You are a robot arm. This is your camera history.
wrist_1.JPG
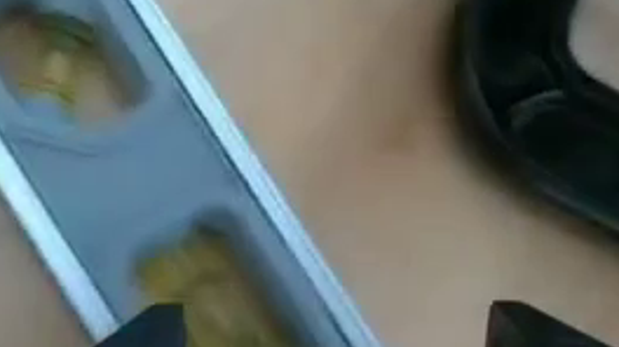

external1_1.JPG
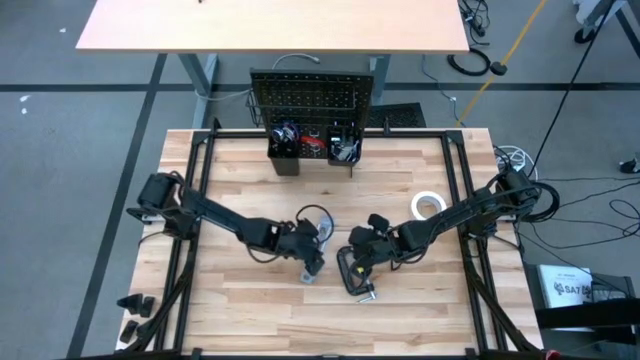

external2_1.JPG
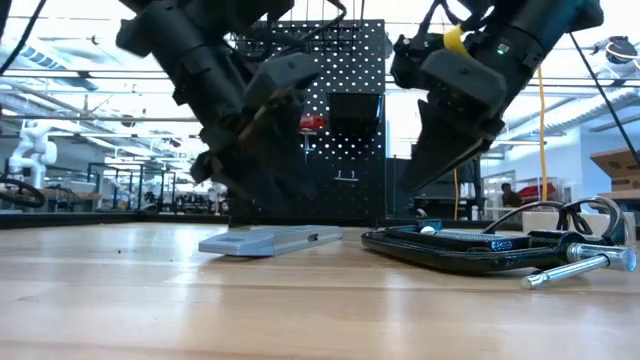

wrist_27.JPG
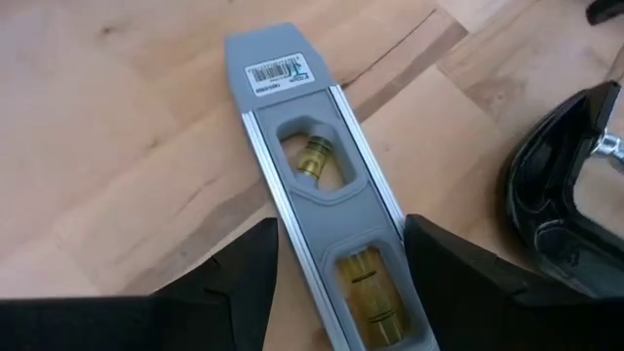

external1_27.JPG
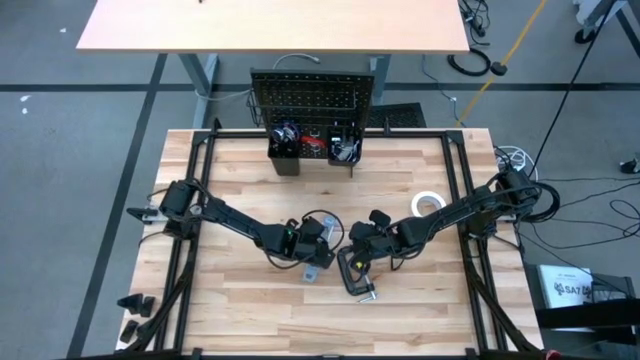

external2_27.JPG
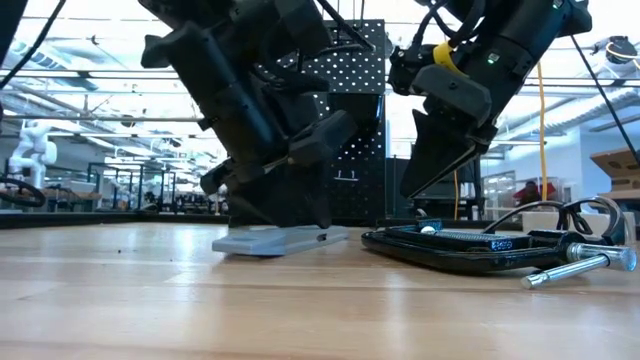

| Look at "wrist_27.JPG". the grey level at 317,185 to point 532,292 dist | 0.06m |
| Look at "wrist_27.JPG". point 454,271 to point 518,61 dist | 0.09m |
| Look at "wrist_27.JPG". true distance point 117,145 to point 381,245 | 0.09m |
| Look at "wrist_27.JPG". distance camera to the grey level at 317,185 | 0.10m |
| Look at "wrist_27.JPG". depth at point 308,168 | 0.10m |
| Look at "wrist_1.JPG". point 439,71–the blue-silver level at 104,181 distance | 0.08m |
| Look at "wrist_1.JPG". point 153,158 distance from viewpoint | 0.13m |
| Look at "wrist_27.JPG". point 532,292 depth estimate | 0.06m |
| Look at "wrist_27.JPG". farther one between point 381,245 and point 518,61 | point 518,61 |
